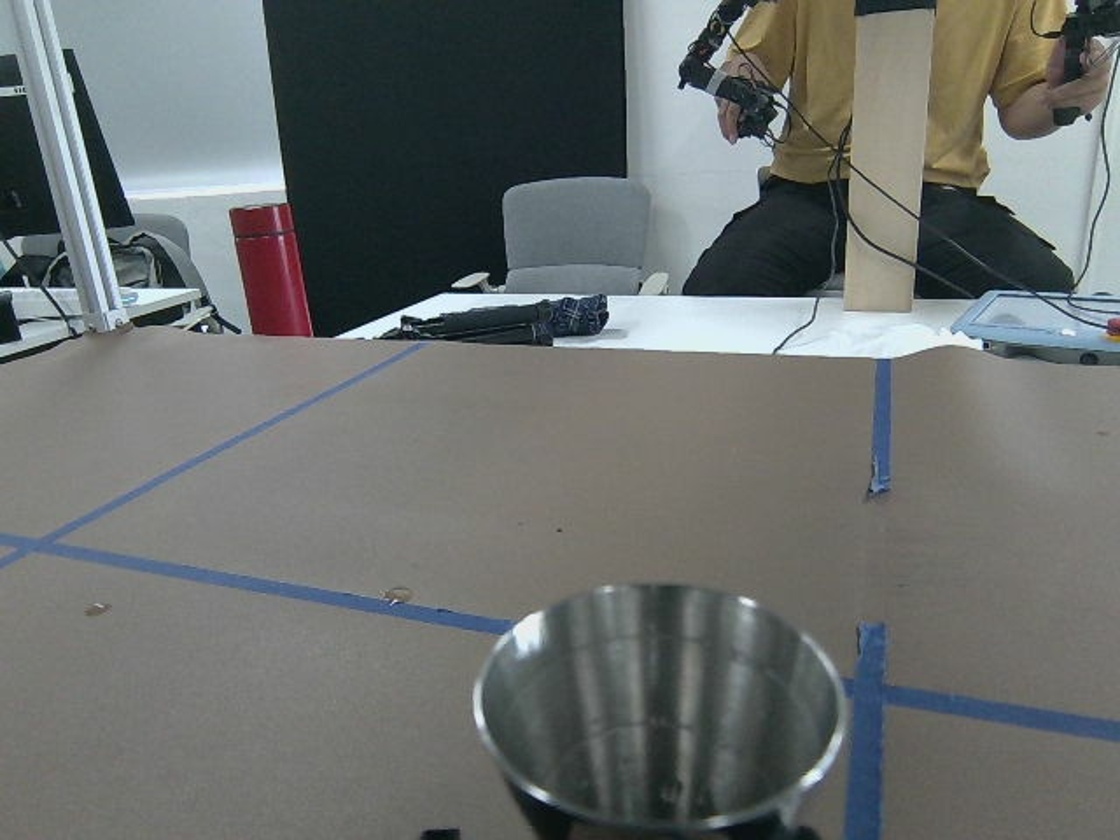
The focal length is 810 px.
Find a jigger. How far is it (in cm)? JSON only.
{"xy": [648, 709], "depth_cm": 13.1}
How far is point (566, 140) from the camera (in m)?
2.417
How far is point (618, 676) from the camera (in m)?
0.130
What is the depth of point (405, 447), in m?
0.518
